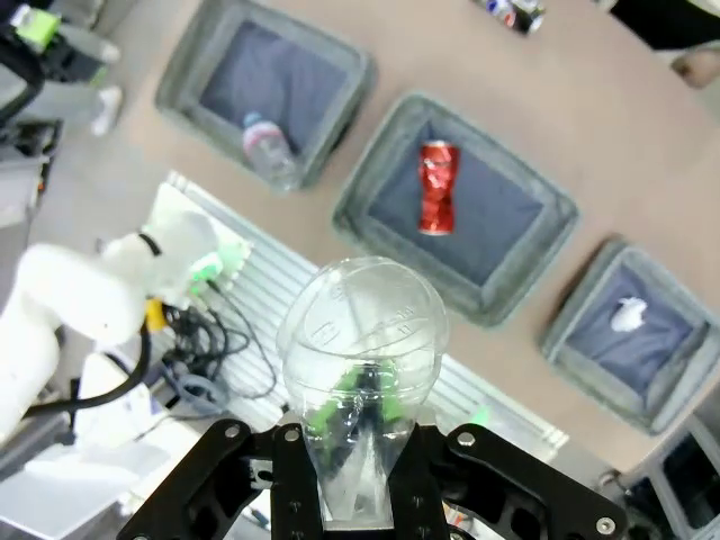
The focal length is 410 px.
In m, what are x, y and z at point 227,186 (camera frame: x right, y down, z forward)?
(-0.214, -0.152, 0.645)

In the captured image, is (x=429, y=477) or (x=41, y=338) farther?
(x=41, y=338)

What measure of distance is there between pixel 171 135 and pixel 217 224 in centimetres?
22.8

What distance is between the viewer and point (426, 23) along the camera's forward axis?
50.5cm

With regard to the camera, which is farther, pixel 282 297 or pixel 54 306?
pixel 282 297

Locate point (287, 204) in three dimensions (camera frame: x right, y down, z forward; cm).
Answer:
(-11.0, -11.6, 63.3)

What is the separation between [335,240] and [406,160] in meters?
0.164

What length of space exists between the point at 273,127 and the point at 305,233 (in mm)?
176

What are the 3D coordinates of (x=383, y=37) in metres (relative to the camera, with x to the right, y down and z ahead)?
(0.037, -0.349, 0.526)

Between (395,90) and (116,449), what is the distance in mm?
945

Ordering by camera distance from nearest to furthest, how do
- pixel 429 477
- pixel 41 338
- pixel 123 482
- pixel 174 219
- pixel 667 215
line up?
pixel 429 477
pixel 41 338
pixel 667 215
pixel 123 482
pixel 174 219

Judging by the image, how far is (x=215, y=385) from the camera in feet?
3.010

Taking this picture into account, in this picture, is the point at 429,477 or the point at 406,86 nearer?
the point at 429,477

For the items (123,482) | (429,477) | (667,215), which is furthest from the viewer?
(123,482)

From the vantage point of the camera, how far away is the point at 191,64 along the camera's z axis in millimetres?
564

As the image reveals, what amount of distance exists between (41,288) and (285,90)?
46.8 cm

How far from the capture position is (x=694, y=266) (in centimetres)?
51.2

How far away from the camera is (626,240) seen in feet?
1.749

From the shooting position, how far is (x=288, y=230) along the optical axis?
646 millimetres

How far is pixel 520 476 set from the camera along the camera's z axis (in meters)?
0.085

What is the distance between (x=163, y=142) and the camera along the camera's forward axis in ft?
2.120

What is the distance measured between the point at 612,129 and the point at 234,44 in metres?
0.595

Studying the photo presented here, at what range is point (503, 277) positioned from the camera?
58.1cm
